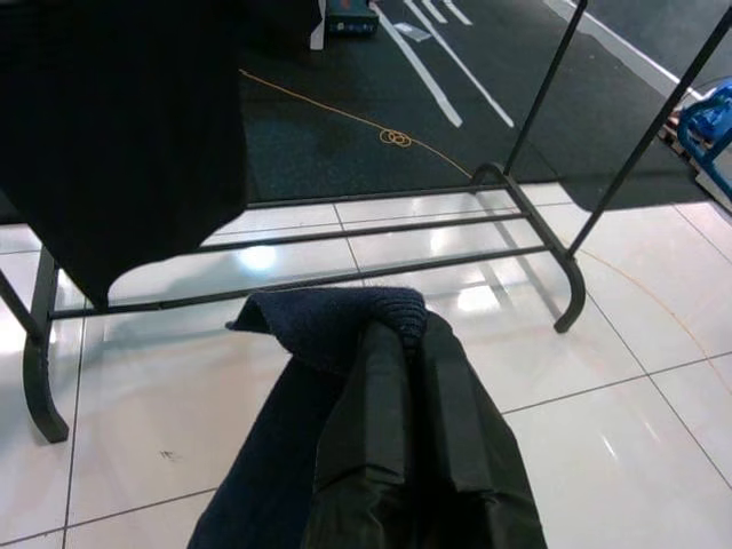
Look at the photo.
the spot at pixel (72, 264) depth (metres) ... 0.58
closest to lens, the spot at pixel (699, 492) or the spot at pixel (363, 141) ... spot at pixel (699, 492)
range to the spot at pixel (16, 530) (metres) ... 0.62
